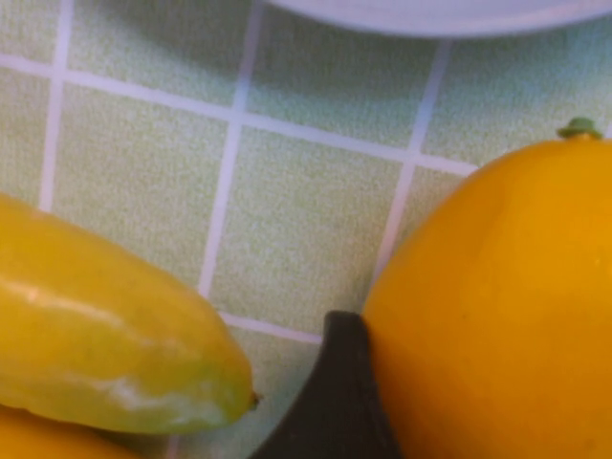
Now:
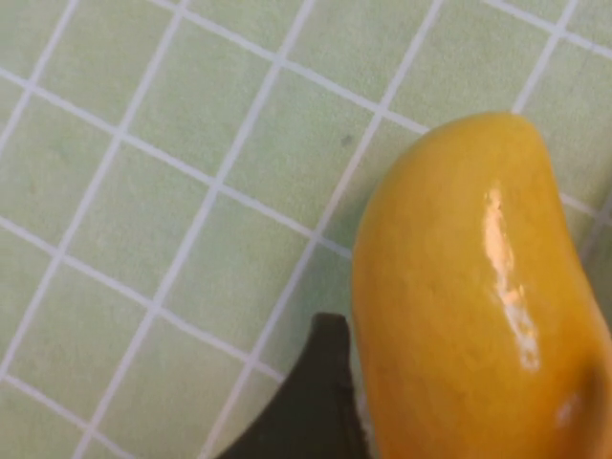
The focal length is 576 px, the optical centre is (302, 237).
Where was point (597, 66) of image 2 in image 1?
out of view
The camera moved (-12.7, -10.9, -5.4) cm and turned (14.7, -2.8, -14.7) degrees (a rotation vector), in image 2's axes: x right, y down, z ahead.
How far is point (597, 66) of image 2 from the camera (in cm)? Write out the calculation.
In image 1: out of view, so can't triangulate
Estimated depth ≈ 19.2 cm
